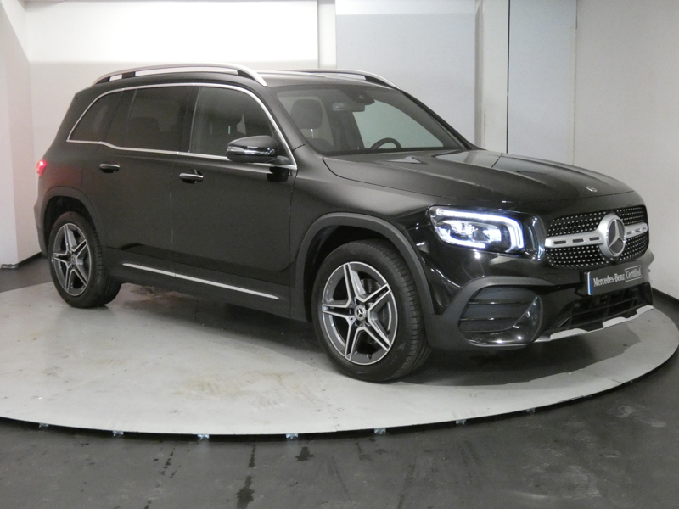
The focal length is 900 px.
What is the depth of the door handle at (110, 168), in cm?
604.2
